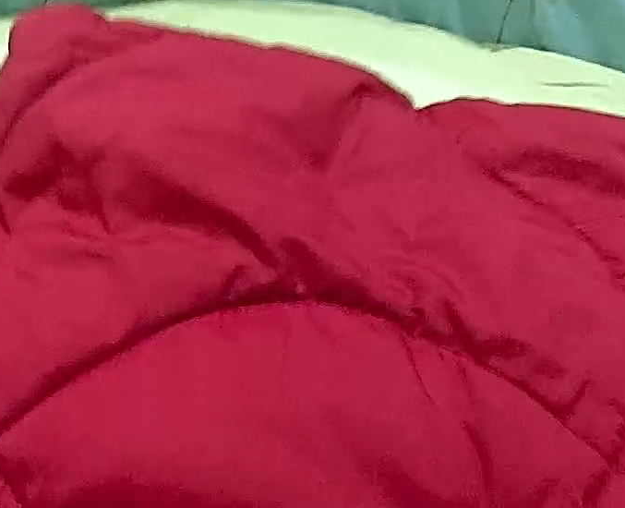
- Looking at this photo, what's the depth of point (259, 23)?
- 43.1 centimeters
- Looking at this photo, what's the depth of point (399, 369)?
- 11.2 centimeters
- Looking at this photo, what's the depth of point (2, 303)?
- 10.8 centimeters
- Looking at this photo, what's the depth of point (66, 115)?
- 13.8 centimeters
- Looking at this photo, what's the depth of point (517, 308)?
- 12.6 centimeters
- Looking at this photo, what's the depth of point (446, 70)?
- 43.9 centimeters
- How far from the camera would you say point (572, 378) is?
- 11.8 centimeters
- Could you tell me how far apart point (259, 23) and point (572, 378) really are?
- 39.0 centimeters
